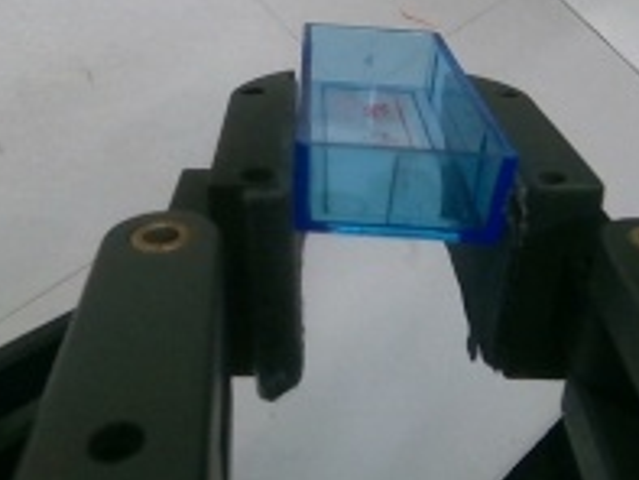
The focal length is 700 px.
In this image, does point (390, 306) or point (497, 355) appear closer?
point (497, 355)

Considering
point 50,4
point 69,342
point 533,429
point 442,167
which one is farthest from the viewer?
point 50,4

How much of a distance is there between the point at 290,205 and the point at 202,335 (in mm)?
25

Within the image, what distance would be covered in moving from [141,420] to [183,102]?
0.158 metres

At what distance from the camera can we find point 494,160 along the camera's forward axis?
0.297ft

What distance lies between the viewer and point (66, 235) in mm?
181

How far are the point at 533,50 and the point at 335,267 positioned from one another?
0.109 metres

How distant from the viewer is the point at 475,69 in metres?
0.229

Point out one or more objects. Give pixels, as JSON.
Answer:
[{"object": "clear blue cap", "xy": [390, 134]}]

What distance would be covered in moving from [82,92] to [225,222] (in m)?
0.132

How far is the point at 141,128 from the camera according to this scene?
19.8 centimetres

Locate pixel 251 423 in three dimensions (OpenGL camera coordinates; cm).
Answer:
(-1.6, -4.4, -17.1)

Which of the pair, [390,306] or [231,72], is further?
[231,72]

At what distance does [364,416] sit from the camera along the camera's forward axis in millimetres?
177

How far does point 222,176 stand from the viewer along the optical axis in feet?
0.287

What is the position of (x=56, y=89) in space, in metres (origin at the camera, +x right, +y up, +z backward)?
(-0.075, 0.043, -0.198)

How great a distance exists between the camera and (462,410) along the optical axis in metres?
0.182

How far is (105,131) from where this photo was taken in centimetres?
19.5
